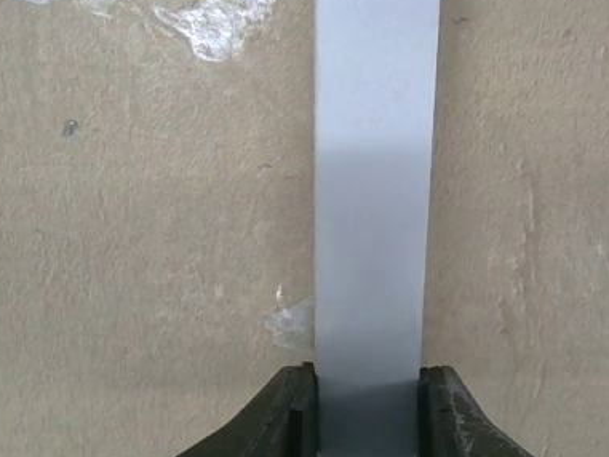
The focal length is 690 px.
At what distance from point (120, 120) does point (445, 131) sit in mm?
67

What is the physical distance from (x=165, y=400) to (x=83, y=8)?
8.9 cm

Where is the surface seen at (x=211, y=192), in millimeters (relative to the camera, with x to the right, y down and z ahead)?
(-19, -8, 153)

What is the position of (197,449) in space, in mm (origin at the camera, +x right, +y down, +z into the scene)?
(-15, 31, 97)

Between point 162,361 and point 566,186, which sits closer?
point 566,186

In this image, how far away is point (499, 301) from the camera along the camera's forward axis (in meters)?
0.152

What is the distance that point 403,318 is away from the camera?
0.145 metres

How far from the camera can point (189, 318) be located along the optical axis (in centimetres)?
16.3

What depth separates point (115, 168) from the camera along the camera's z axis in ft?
0.506

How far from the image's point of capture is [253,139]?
148 millimetres

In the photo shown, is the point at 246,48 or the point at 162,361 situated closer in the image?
the point at 246,48

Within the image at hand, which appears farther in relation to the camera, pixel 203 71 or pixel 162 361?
pixel 162 361

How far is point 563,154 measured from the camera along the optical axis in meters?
0.140

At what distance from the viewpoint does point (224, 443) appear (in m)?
0.100

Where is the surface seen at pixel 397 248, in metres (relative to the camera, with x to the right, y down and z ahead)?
(0.020, 0.004, 0.141)

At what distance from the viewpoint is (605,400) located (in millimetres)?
156

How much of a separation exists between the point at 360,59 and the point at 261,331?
6.7cm

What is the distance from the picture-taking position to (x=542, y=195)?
14.4 cm

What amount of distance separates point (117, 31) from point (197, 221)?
0.041 metres

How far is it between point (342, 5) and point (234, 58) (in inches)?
1.04
